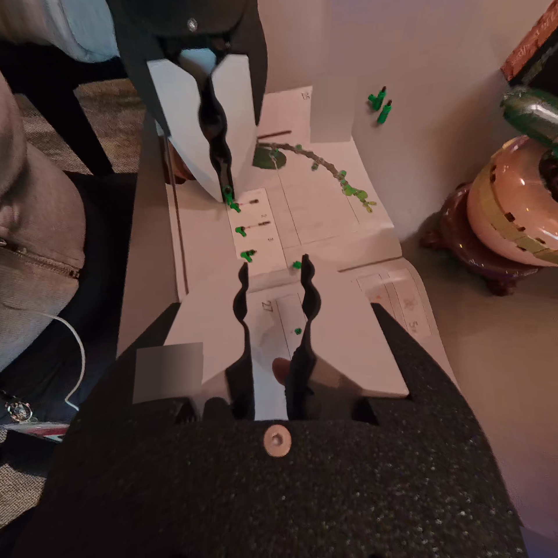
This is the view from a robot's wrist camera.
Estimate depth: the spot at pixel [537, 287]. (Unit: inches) About 7.1 in
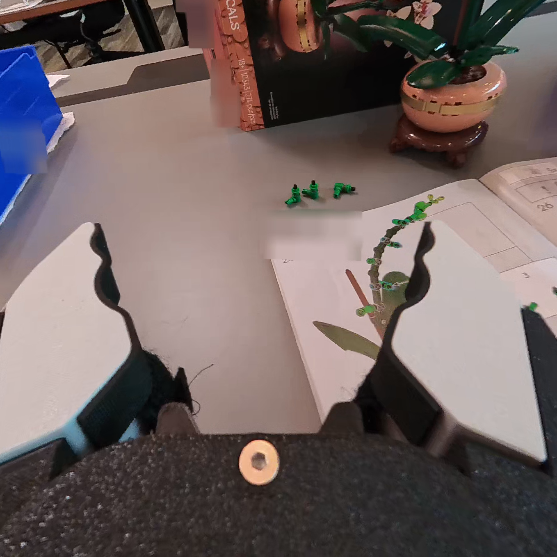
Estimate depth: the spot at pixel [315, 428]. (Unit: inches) About 7.9 in
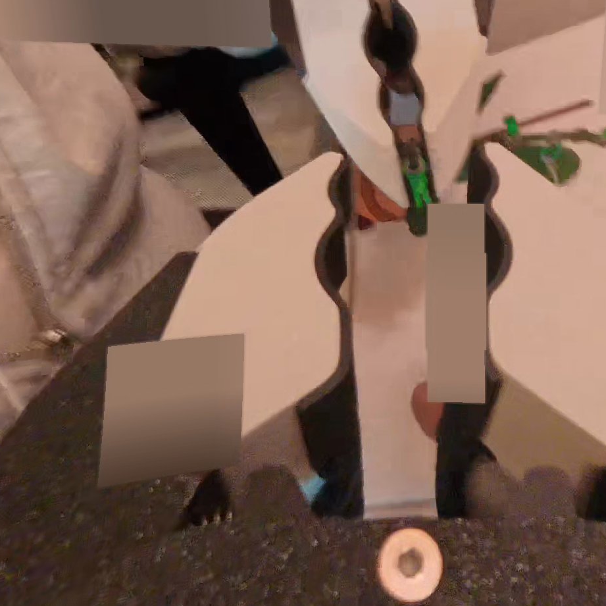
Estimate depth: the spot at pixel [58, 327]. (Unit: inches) About 10.2 in
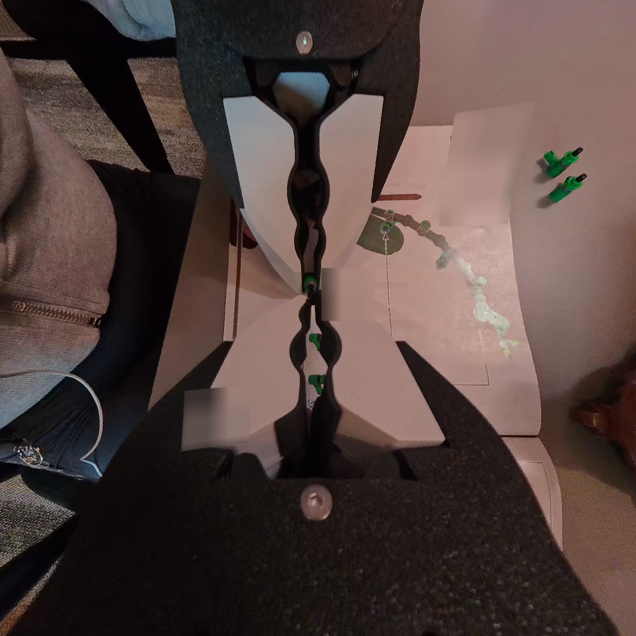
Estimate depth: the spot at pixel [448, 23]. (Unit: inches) About 7.7 in
